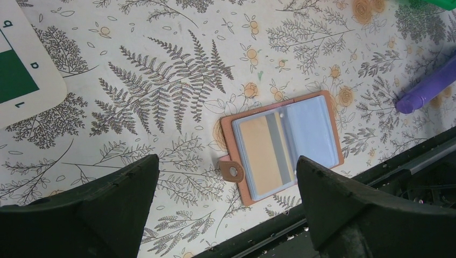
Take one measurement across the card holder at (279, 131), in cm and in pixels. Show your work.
Physical size ≈ 9.9 cm
Opposite edges: (268, 106), (289, 186)
Size in pixels = √((289 − 268)² + (186 − 106)²) = 83 px
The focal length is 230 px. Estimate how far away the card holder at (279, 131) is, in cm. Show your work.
Depth = focal length × physical size / size in pixels = 230 × 9.9 / 83 = 27.4 cm
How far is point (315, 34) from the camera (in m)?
0.313
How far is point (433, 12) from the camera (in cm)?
42.0
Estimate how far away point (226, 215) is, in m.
0.256
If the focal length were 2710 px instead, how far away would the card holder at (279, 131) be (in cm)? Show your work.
Depth = focal length × physical size / size in pixels = 2710 × 9.9 / 83 = 323.2 cm
